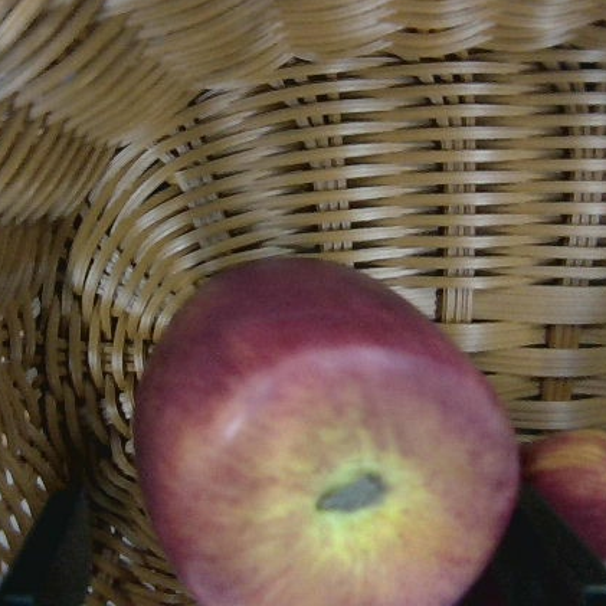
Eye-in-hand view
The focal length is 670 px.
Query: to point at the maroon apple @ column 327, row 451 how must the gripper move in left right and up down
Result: 0.4 cm to the right; 2.9 cm up.
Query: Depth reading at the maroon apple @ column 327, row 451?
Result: 11.8 cm.
